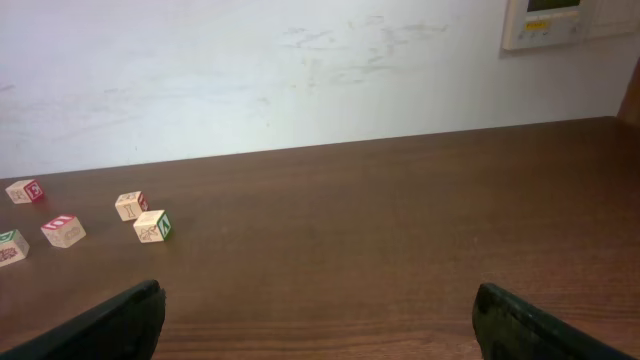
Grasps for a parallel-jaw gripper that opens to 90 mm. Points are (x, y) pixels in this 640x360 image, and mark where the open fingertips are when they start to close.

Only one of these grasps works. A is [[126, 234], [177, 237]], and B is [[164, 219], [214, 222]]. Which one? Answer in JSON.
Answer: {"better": "A", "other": "slips"}

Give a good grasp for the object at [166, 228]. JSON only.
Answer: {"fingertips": [[141, 249], [169, 216]]}

